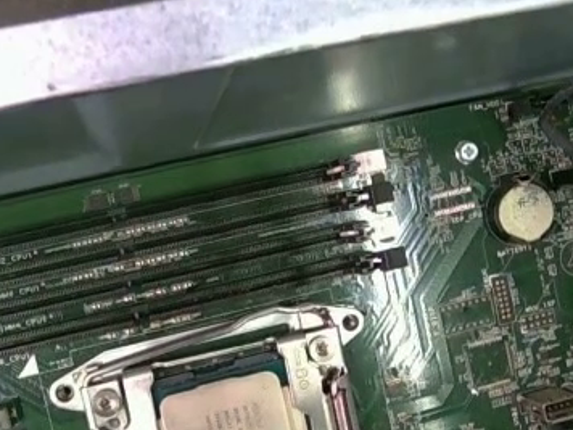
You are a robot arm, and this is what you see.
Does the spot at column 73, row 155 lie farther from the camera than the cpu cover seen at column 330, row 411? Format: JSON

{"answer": false}

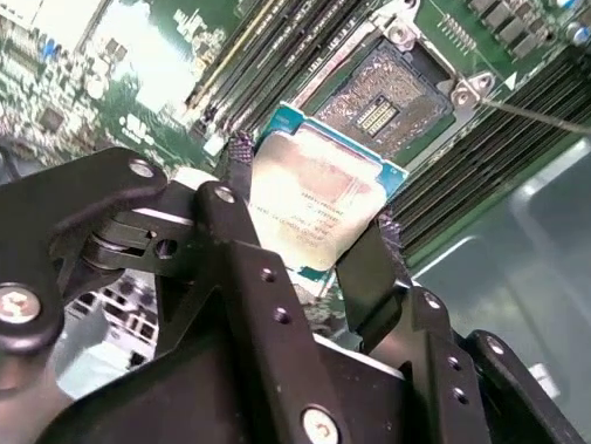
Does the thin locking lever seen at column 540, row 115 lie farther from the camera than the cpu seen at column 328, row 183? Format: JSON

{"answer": true}

